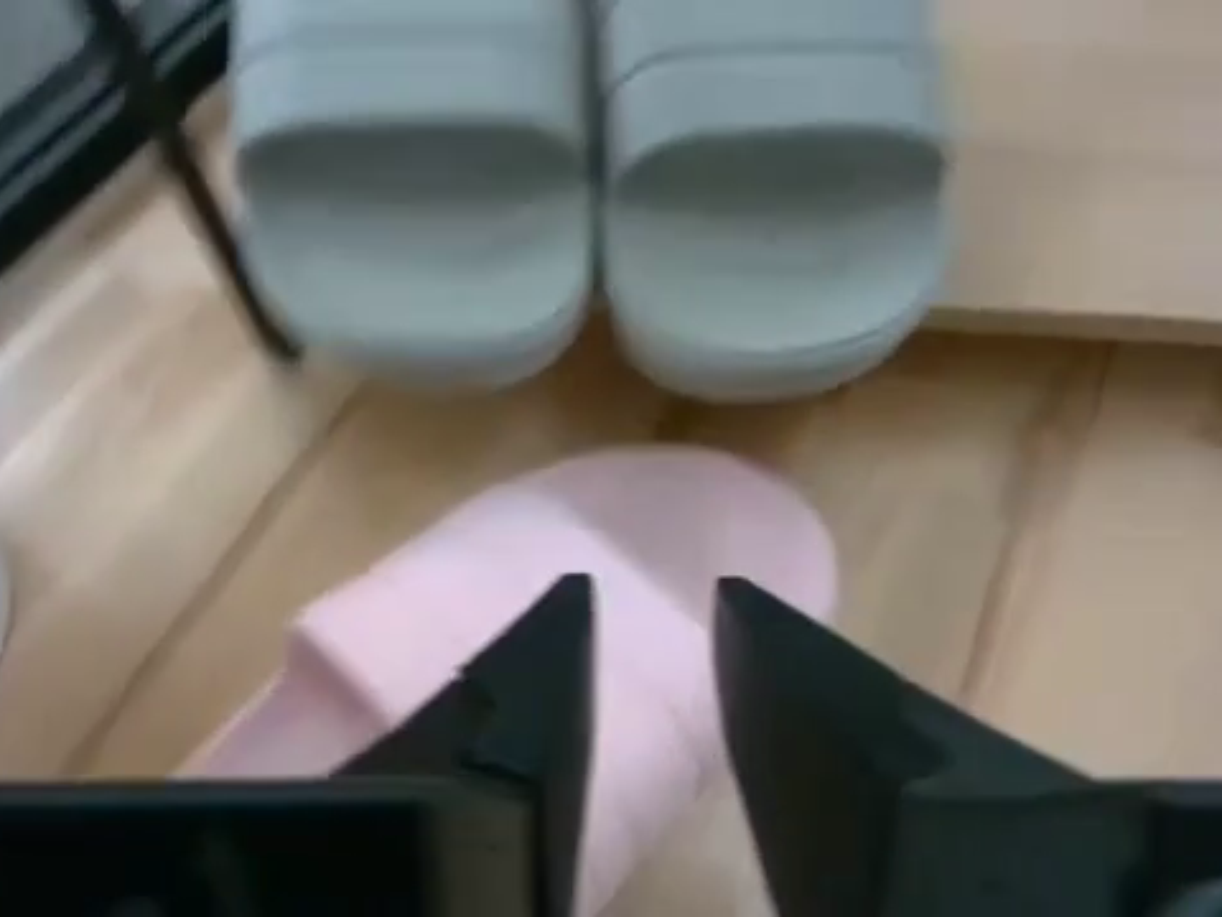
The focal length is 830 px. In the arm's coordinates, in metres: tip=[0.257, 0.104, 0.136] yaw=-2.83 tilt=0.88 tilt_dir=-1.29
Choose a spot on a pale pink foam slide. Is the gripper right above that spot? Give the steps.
Pale pink foam slide: at (645, 632)
Going straight down, the gripper lands at: (612, 739)
Error right in the image ≈ 0.008 m
Error up in the image ≈ 0.025 m
Image right, in the arm's axes = (cos(yaw), sin(yaw)) = (cos(-2.83), sin(-2.83)) = (-0.952, -0.307)
Image up, in the arm's axes = (-sin(yaw), cos(yaw)) = (0.307, -0.952)
Move = error right × image right + error up × image up = 0.008 × (-0.952, -0.307) + 0.025 × (0.307, -0.952) = (0.000, -0.026) m
New position = tip + move = (0.257, 0.104) + (0.000, -0.026) = (0.257, 0.078) m
Length of the move = √(0.000² + (-0.026)²) = 0.026 m
Lined up (within 0.02 m)? 0.026 ≥ 0.02, so no
